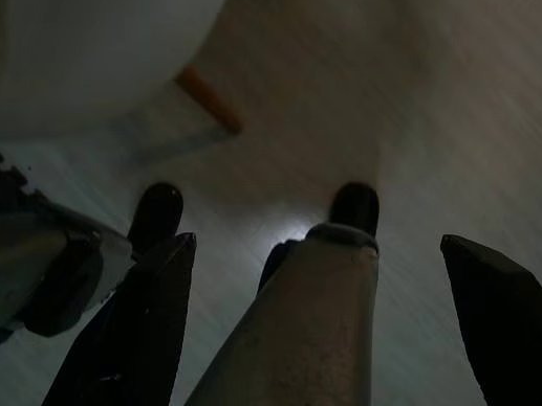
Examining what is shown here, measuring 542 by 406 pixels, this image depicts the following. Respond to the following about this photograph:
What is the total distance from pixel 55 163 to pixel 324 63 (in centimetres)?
42.9

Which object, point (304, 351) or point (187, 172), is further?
point (187, 172)

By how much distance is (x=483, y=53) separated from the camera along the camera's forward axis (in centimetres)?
57.2

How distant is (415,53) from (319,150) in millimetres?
190

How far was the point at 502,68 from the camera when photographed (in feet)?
1.874

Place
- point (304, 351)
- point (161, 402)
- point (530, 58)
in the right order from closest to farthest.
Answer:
point (161, 402)
point (304, 351)
point (530, 58)

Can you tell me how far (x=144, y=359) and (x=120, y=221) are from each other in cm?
60.9

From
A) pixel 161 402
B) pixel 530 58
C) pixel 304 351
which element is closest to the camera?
pixel 161 402

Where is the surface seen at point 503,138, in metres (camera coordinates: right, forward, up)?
(0.324, 0.578, 0.090)

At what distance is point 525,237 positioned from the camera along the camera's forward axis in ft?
1.903

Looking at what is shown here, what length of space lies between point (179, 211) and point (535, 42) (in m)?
0.553

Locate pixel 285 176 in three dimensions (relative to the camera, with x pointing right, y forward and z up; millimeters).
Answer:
(21, 611, 39)

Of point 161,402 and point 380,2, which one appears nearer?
point 161,402

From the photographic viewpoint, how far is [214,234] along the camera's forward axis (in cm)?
62.9

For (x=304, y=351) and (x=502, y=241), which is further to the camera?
(x=502, y=241)

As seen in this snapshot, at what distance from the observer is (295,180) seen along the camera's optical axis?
611 mm

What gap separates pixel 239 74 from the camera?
0.611m

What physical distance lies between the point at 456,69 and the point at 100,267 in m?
0.514

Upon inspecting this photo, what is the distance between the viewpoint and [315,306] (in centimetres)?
18.1

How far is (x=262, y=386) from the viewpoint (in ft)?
0.456

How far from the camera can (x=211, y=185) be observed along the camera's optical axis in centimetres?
62.6

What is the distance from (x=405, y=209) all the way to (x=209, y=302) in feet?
1.034

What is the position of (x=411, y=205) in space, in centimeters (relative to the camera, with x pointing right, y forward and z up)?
(19.7, 59.2, -0.4)
